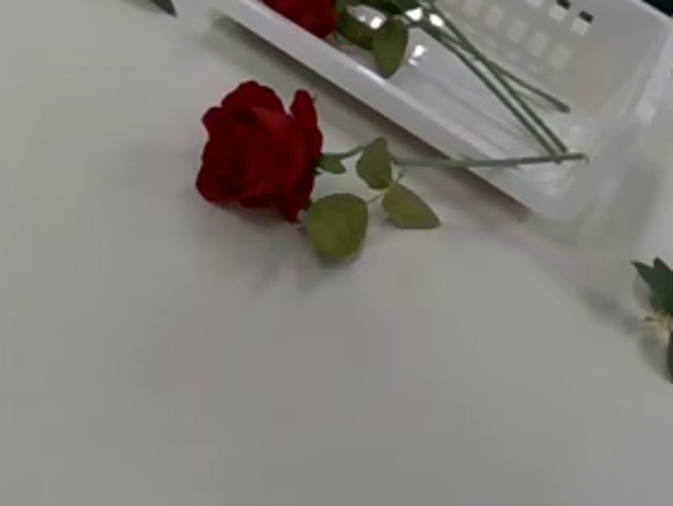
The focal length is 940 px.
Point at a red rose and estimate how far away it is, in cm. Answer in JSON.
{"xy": [254, 149], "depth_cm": 59.2}
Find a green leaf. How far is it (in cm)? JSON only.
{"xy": [337, 227], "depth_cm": 62.1}
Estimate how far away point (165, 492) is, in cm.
45.5
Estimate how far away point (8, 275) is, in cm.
51.7
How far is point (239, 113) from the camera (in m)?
0.599
